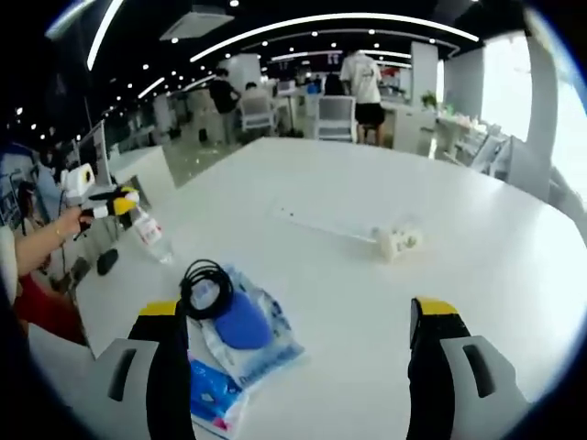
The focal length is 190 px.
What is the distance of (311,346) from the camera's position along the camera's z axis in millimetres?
229

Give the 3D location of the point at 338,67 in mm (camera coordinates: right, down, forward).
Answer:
(623, -2251, 2247)

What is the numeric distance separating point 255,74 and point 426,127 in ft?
12.024

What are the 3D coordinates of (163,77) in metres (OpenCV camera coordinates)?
(-3.534, -3.677, 3.187)

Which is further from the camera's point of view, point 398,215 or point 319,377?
point 398,215

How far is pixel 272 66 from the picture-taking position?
2.708m

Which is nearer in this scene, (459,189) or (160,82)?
(459,189)

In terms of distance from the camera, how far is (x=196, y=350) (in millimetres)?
219

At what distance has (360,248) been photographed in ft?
1.198

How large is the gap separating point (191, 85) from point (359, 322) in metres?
5.724

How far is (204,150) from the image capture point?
3.652 metres

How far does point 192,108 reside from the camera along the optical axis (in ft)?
12.606

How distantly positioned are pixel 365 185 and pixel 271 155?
439mm

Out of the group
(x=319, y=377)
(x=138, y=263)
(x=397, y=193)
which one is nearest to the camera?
(x=319, y=377)

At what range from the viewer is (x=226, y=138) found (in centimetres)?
331.8

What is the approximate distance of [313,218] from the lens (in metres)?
0.452

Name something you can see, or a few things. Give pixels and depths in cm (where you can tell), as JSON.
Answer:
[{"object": "black cable coil", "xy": [205, 282]}, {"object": "blue pouch", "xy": [244, 321], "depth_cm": 25.6}, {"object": "blue packet", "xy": [207, 396]}, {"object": "bottle", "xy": [148, 232], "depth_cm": 31.4}, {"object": "white plug block", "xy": [401, 242], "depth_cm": 31.3}]

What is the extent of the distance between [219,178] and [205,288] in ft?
1.578
